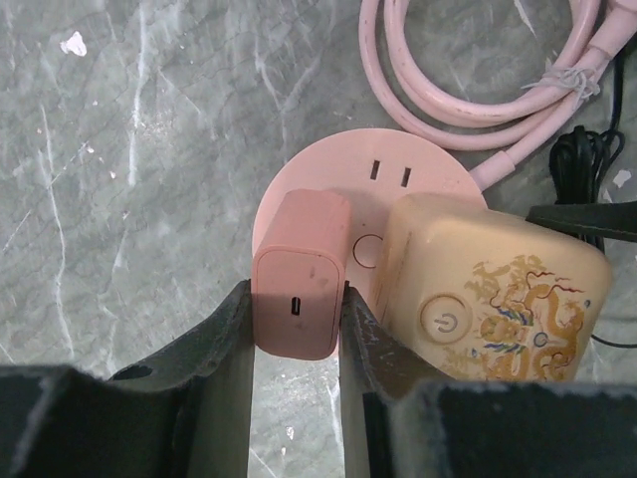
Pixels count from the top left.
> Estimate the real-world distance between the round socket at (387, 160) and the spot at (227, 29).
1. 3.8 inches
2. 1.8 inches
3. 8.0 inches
1
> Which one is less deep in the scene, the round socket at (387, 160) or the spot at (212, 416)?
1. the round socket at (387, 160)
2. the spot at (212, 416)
2
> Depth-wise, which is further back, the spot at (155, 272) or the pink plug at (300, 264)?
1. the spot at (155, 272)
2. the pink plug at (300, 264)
1
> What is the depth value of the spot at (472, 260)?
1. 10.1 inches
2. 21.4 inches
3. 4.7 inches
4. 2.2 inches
3
